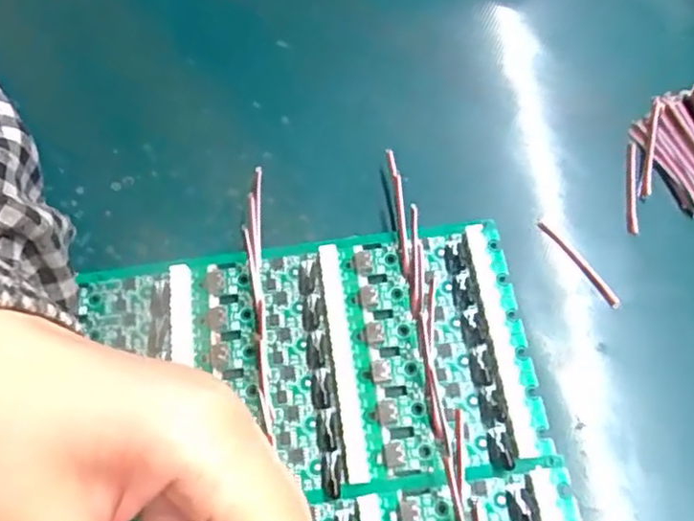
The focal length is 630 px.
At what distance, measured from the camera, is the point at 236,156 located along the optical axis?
0.298 meters

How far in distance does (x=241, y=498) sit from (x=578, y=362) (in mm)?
158

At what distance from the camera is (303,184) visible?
11.49 inches

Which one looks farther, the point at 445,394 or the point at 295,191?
the point at 295,191

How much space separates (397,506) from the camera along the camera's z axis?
231 mm

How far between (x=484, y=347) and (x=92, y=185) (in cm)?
19.0

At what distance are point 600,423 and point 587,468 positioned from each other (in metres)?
0.019

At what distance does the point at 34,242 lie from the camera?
21.0 centimetres

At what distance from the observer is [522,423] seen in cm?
23.9

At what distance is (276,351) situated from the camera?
257 mm

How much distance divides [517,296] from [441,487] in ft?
0.272

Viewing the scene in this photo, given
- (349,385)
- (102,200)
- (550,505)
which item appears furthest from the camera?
(102,200)

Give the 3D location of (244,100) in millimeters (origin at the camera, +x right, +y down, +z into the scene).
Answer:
(-51, -79, 314)

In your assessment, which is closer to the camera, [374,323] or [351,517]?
[351,517]

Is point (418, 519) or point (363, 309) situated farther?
point (363, 309)

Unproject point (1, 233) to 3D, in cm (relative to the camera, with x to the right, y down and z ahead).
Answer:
(-10.8, -0.9, 19.8)

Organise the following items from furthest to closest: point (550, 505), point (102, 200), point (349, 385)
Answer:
point (102, 200) > point (349, 385) > point (550, 505)

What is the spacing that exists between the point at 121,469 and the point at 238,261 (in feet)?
0.442

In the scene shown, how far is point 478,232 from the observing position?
27.0cm

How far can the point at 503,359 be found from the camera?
248 millimetres

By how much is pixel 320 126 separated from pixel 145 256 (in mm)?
101

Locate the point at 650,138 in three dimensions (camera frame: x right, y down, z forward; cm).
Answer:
(13.9, -5.6, 29.0)

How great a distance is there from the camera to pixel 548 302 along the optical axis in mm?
262
